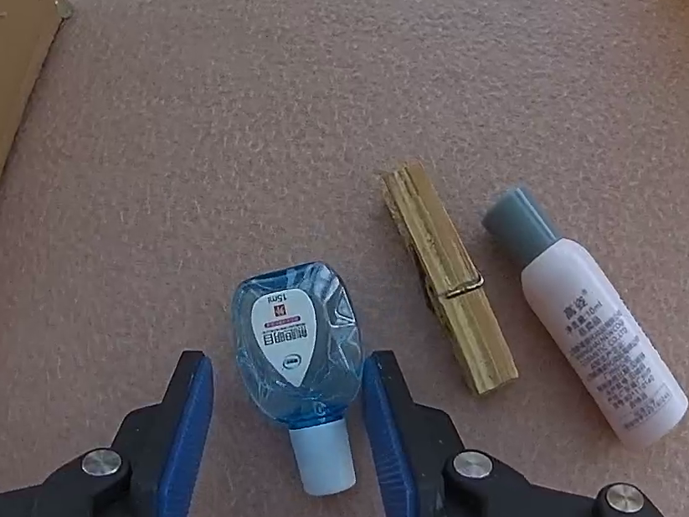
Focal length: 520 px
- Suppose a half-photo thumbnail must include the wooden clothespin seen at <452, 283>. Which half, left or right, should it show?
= right
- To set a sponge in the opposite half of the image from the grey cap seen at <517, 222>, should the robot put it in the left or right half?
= left
